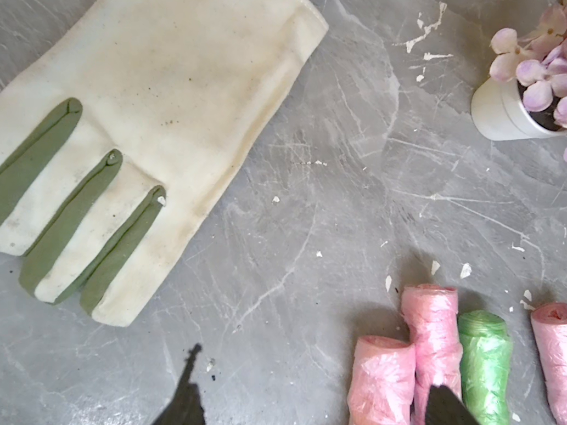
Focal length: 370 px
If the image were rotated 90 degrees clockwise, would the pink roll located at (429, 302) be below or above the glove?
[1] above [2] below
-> [2]
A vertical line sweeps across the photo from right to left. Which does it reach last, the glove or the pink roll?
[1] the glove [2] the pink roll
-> [1]
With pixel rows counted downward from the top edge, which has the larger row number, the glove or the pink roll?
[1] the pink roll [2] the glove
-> [1]
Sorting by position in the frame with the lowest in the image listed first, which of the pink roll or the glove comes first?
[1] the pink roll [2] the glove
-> [1]
